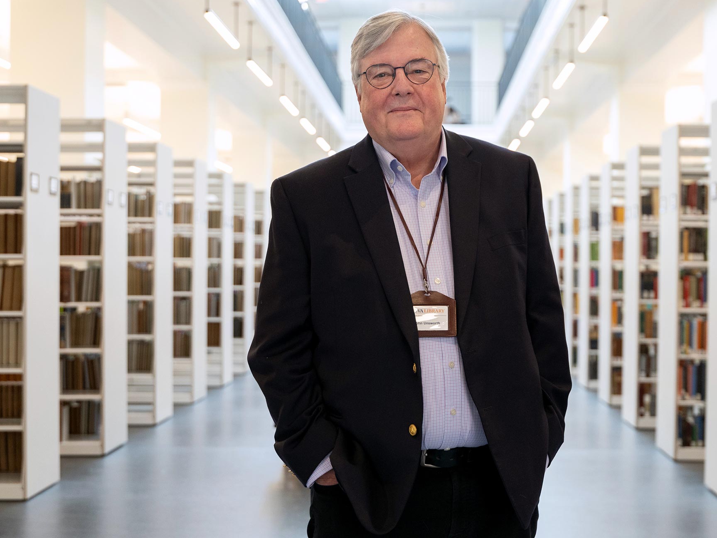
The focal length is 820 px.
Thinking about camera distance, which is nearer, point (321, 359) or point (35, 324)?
point (321, 359)

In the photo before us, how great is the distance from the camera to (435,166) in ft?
5.75

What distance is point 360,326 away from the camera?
1.61 meters

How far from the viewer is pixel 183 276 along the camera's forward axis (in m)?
8.91

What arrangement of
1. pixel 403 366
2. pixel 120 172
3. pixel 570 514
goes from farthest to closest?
pixel 120 172, pixel 570 514, pixel 403 366

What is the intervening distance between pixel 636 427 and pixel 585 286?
226cm

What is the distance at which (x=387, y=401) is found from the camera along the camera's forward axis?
1588mm

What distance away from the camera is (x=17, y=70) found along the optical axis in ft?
26.1

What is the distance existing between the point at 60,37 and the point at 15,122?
253 cm

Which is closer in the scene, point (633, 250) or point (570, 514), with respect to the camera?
point (570, 514)

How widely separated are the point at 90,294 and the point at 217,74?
6.77 meters

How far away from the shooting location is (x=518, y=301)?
5.44 ft

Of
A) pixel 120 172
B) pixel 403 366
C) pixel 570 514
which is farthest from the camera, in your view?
pixel 120 172

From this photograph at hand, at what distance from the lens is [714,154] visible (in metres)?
5.08

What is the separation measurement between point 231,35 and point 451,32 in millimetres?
17646

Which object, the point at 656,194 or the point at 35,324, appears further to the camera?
the point at 656,194

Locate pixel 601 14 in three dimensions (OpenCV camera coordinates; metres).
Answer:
(2.72, -2.85, 8.99)

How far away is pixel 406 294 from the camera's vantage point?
1.60 m

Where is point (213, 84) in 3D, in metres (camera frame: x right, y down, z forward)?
(-2.15, -2.75, 12.34)

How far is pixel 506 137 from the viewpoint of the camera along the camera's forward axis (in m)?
19.3

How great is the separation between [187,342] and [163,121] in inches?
175

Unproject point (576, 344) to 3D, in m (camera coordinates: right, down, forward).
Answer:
(2.90, 1.01, 10.68)

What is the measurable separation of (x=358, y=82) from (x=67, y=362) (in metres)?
5.37
